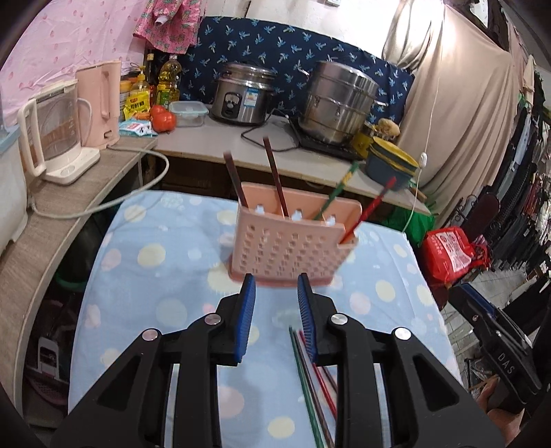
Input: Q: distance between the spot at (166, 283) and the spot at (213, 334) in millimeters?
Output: ~269 millimetres
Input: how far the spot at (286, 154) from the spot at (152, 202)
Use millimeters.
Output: ~456 millimetres
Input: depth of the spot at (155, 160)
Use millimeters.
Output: ~653 millimetres
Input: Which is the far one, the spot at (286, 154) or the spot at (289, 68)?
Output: the spot at (289, 68)
